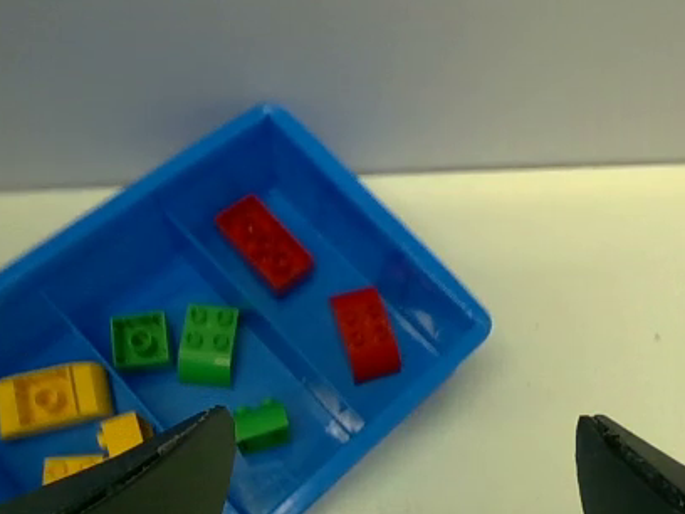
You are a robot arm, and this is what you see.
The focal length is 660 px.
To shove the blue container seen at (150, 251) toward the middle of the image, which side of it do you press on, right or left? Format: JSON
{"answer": "left"}

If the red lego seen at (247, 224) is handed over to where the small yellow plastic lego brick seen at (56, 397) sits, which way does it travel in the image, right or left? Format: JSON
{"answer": "left"}

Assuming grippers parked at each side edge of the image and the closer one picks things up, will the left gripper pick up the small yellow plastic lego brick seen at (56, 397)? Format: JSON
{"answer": "yes"}

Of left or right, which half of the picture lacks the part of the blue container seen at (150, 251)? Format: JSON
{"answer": "right"}

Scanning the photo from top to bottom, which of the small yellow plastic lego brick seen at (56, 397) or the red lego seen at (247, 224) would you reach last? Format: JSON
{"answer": "the small yellow plastic lego brick"}

